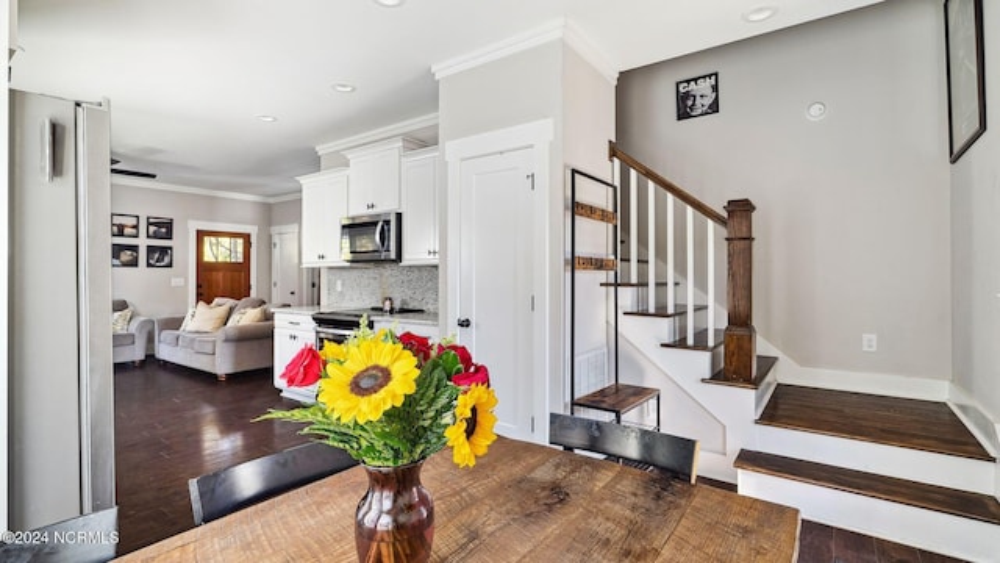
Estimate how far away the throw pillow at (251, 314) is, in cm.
618.4
